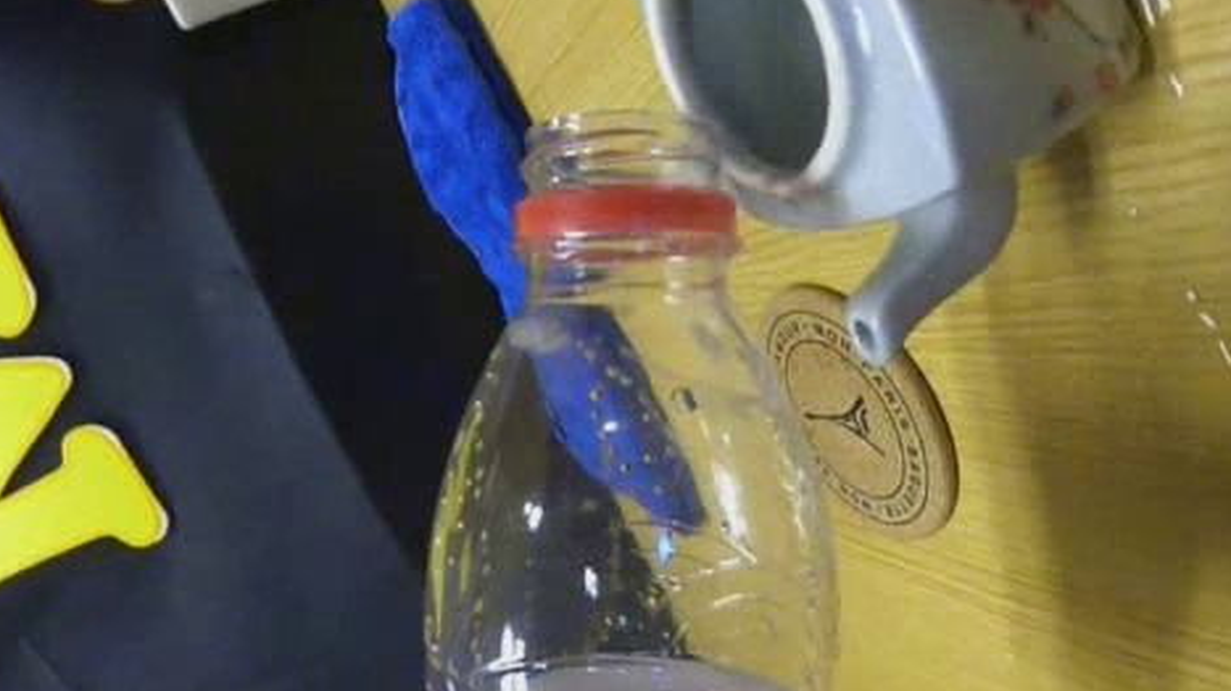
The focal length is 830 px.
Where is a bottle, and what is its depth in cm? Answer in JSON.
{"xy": [633, 560], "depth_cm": 9.3}
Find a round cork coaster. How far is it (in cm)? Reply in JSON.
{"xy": [902, 454], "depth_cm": 32.1}
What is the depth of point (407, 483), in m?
0.594
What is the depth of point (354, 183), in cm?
56.0
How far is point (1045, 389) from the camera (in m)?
0.234
